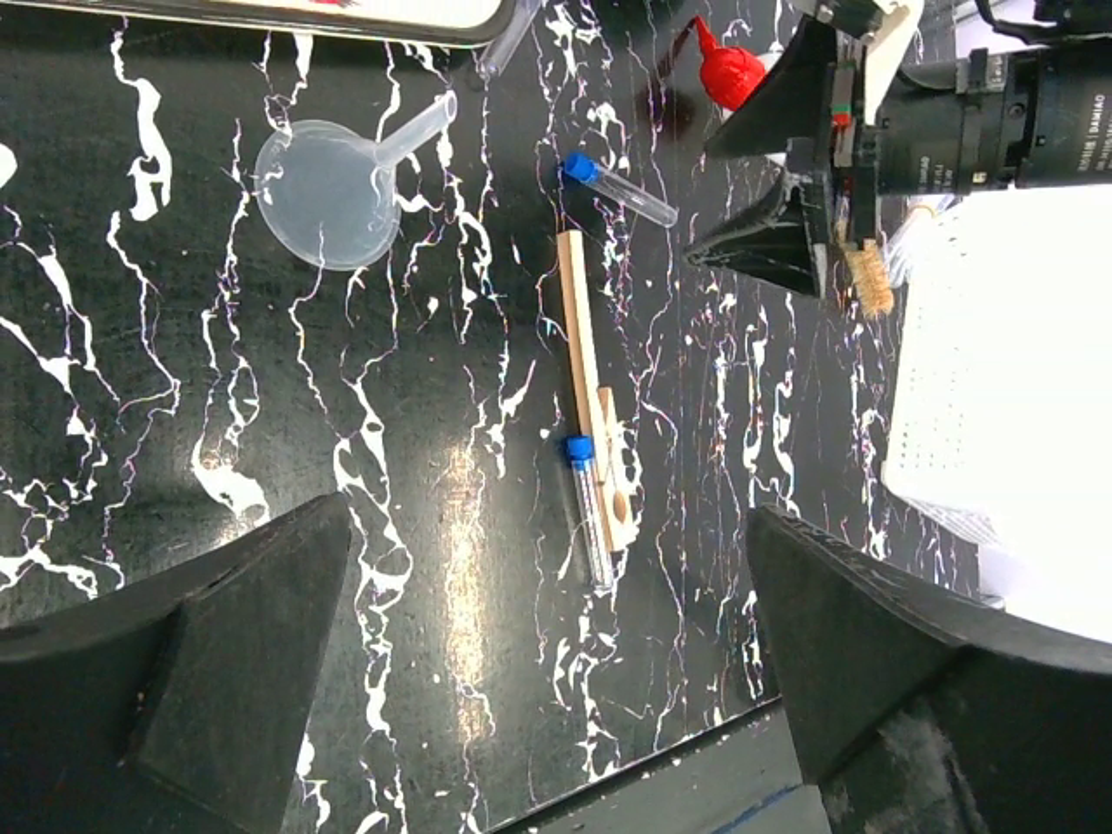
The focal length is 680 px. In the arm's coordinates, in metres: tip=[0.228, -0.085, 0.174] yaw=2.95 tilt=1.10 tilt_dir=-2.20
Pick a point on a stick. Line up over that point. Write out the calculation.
Stick: pixel (586, 357)
Going straight down, the gripper lands at: (290, 491)
Error right in the picture ~ 0.151 m
Error up in the picture ~ 0.072 m
Picture right, in the arm's axes = (cos(yaw), sin(yaw)) = (cos(2.95), sin(2.95)) = (-0.982, 0.190)
Picture up, in the arm's axes = (-sin(yaw), cos(yaw)) = (-0.190, -0.982)
Move = error right * picture right + error up * picture up = 0.151 * (-0.982, 0.190) + 0.072 * (-0.190, -0.982) = (-0.162, -0.042) m
New position = tip + move = (0.228, -0.085) + (-0.162, -0.042) = (0.066, -0.127) m
Length of the move = sqrt((-0.162)**2 + (-0.042)**2) = 0.167 m
Already lined up (within 0.02 m)? 0.167 >= 0.02, so no
